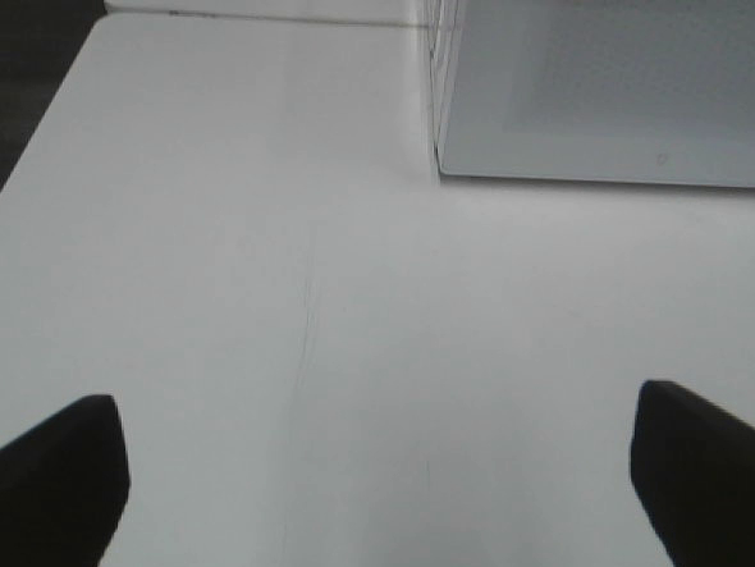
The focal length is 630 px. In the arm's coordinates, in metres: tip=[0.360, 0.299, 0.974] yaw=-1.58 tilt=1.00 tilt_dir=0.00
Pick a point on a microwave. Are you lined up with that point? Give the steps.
Microwave: pixel (595, 90)
Spot straight below the gripper: below the image
Error right in the image ~ 0.155 m
Error up in the image ~ 0.340 m
Image right, in the arm's axes = (cos(yaw), sin(yaw)) = (cos(-1.58), sin(-1.58)) = (-0.009, -1.000)
Image up, in the arm's axes = (-sin(yaw), cos(yaw)) = (1.000, -0.009)
Move = error right * image right + error up * image up = 0.155 * (-0.009, -1.000) + 0.340 * (1.000, -0.009) = (0.339, -0.158) m
New position = tip + move = (0.360, 0.299) + (0.339, -0.158) = (0.699, 0.141) m
Length of the move = sqrt(0.339**2 + (-0.158)**2) = 0.374 m
Lined up (within 0.02 m)? 0.374 >= 0.02, so no
